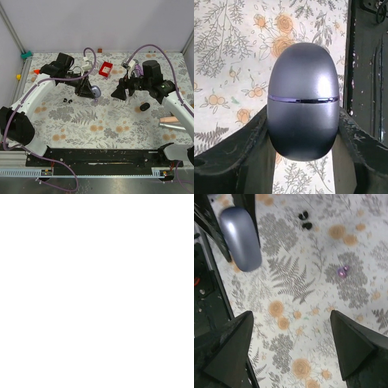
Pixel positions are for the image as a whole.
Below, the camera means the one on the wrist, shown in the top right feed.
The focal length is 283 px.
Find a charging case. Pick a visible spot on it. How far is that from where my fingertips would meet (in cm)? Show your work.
Where the fingertips would meet: at (303, 112), depth ≈ 14.9 cm
Charging case: at (303, 80), depth ≈ 9.9 cm
Forward = object depth - fingertip depth = 9.9 - 14.9 = -5.0 cm
Right of the fingertips ≈ 0.0 cm
Down from the fingertips ≈ -1.7 cm
Total distance = √(forward² + right² + down²) = √((-5.0)² + 0.0² + (-1.7)²) = 5.3 cm
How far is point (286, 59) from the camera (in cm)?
10.5
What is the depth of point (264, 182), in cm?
9.8
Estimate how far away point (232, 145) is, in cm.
8.9
